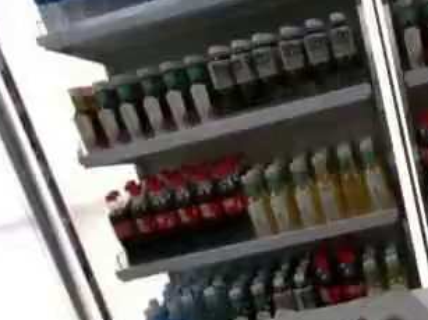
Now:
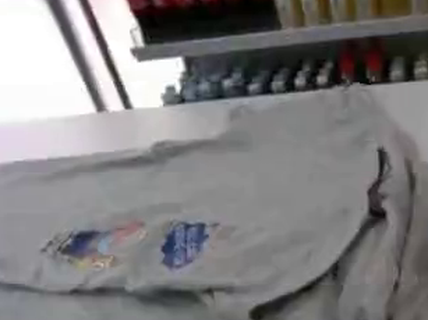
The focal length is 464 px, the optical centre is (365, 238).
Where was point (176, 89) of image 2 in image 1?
[159, 302]
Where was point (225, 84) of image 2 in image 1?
[206, 292]
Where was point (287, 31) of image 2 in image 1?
[263, 239]
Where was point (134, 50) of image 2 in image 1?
[119, 273]
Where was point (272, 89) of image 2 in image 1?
[252, 292]
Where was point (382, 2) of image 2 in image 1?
[347, 205]
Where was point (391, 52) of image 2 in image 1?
[361, 244]
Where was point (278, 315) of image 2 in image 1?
out of view
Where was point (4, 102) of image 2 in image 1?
out of view
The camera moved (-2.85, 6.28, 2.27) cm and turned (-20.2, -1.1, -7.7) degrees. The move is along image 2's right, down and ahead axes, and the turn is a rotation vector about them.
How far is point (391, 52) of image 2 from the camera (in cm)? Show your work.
In image 1: (361, 244)
Lens distortion: small
With the camera's turn undone = (361, 244) rotated by (20.2, 1.1, 7.7) degrees = (381, 75)
Parallax in y = 75 − 52 = 23 px
Pixels from centre = 75 − 238 = -163 px
Depth = (focal length × move down − pixels from centre × move ahead) / parallax = (464 × 6.28 − (-163) × 2.27) / 23 = (2913.92 − (-370.01)) / 23 = 3283.93 / 23 = 142.8 cm
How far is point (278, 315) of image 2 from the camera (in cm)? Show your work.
In image 1: out of view, so can't triangulate
Depth by eye ≈ 25.6 cm
